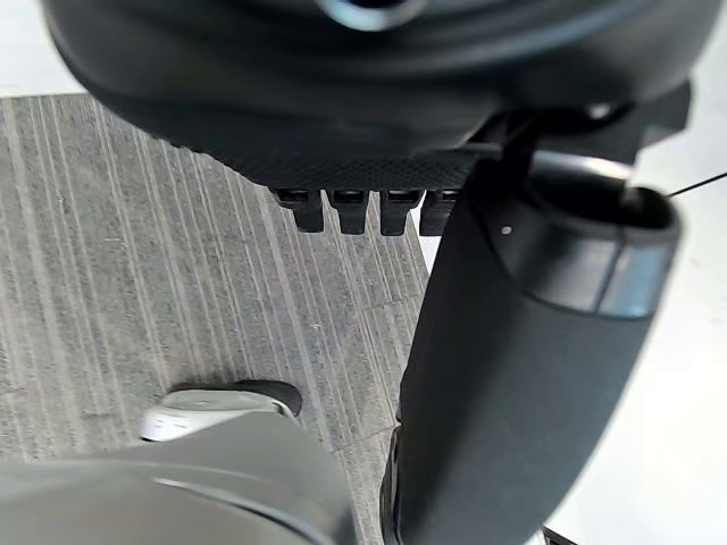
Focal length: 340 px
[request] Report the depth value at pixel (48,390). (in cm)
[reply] Somewhere near 45.2 cm.
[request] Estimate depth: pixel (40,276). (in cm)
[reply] Pixel (40,276) sits about 46.7 cm away.
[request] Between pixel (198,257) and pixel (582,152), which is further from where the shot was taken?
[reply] It would be pixel (198,257).
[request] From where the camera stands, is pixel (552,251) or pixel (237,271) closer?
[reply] Pixel (552,251), it seems.
